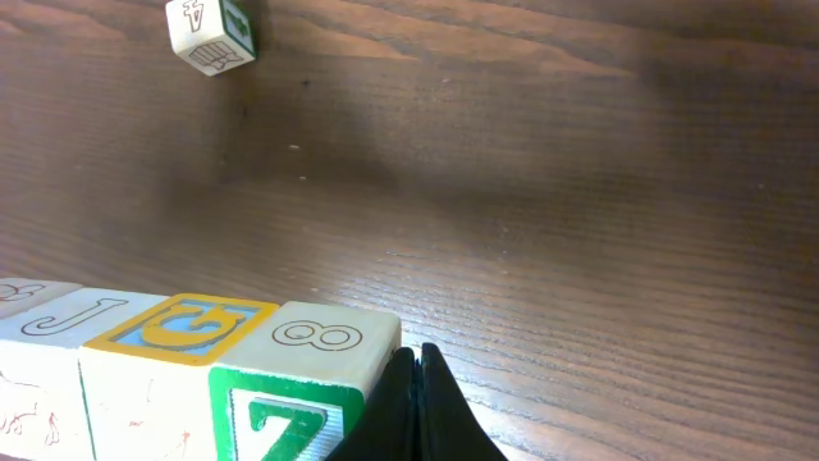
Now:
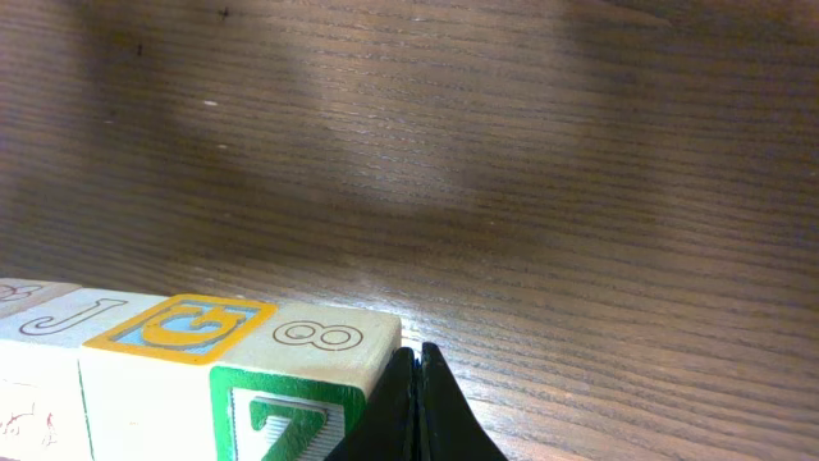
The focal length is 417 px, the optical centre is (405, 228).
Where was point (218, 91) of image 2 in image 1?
[299, 138]
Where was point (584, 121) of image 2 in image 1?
[575, 149]
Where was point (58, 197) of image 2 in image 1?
[182, 218]
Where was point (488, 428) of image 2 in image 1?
[507, 395]
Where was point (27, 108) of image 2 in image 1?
[166, 155]
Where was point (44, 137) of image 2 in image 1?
[175, 175]
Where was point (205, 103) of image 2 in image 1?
[290, 146]
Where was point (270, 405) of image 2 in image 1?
moved
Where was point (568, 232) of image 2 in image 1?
[567, 235]
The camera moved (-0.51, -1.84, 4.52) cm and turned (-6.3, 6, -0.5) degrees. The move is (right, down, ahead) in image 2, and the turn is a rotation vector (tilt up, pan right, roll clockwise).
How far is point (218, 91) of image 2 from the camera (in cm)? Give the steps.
Same point in image 1: (299, 138)
Lens distortion: small
With the camera's turn undone = (299, 138) rotated by (6.3, -6, 0.5) degrees = (248, 83)
Parallax in x = 248 − 218 = 30 px
Pixels from centre = 248 − 405 = -157 px
Depth = (focal length × move right − pixels from centre × move ahead) / parallax = (417 × (-0.51) − (-157) × 4.52) / 30 = (-212.67 − (-709.64)) / 30 = 496.97 / 30 = 16.6 cm
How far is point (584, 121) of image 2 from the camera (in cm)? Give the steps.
Same point in image 1: (575, 149)
Lens distortion: small
With the camera's turn undone = (575, 149) rotated by (6.3, -6, 0.5) degrees = (531, 105)
Parallax in x = 531 − 584 = -53 px
Pixels from centre = 531 − 405 = 126 px
Depth = (focal length × move right − pixels from centre × move ahead) / parallax = (417 × (-0.51) − 126 × 4.52) / (-53) = (-212.67 − 569.52) / (-53) = -782.19 / (-53) = 14.8 cm
